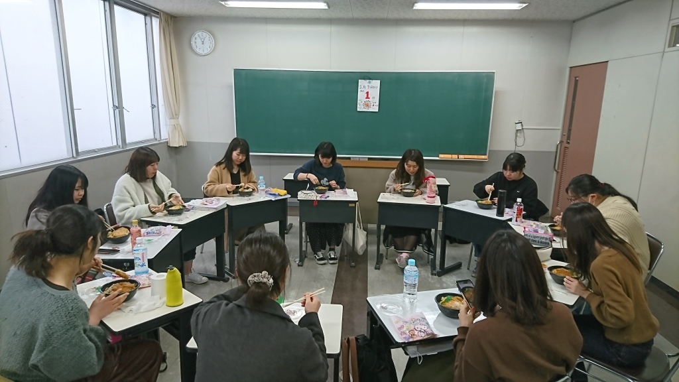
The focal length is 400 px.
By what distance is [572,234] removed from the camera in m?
1.91

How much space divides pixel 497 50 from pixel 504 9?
75 centimetres

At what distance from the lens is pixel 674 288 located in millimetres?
3566

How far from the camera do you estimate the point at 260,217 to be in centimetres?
400

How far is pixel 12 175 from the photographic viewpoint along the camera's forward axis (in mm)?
3340

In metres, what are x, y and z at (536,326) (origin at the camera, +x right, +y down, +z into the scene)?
(0.66, 0.46, 1.34)

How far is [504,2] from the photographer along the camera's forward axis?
4.63 m

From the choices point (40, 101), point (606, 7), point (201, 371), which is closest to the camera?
point (201, 371)

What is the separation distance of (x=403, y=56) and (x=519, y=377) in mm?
5098

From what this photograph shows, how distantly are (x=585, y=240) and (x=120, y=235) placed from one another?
2.71 meters

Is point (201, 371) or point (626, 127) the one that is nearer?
point (201, 371)

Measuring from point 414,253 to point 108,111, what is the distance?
398cm

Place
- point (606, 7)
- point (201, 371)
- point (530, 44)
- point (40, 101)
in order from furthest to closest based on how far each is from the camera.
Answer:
1. point (530, 44)
2. point (606, 7)
3. point (40, 101)
4. point (201, 371)

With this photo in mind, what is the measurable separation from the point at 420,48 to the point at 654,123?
117 inches

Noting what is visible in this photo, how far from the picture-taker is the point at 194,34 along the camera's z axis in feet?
19.2

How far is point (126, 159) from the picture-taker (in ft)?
16.1

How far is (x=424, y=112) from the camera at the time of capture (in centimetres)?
573

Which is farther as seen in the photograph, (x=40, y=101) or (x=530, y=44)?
(x=530, y=44)

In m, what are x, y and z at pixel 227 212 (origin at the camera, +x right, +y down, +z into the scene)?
(-1.06, 0.21, 3.79)

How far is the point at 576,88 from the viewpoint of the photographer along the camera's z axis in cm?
535

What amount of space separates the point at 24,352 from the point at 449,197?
542cm

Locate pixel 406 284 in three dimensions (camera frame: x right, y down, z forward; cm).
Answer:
(35, 48, 205)
